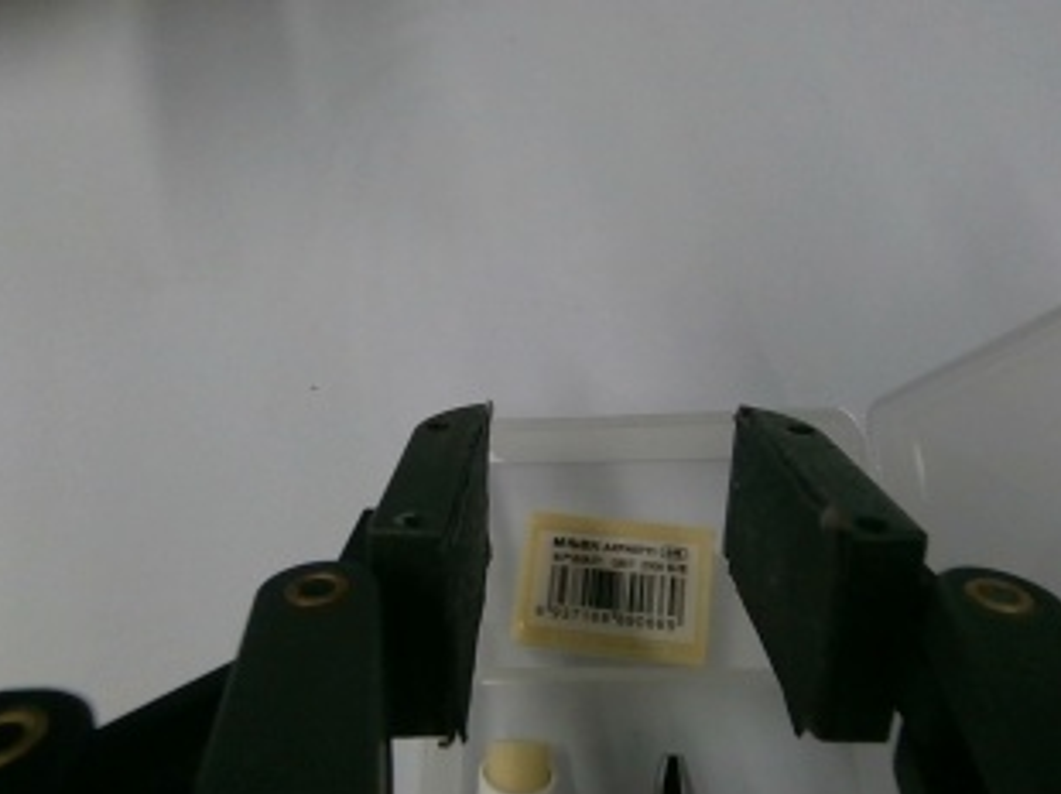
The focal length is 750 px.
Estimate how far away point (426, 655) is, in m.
0.074
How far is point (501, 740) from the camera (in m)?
0.124
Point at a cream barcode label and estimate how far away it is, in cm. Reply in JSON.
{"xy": [614, 573], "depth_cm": 12.9}
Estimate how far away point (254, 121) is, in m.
0.193
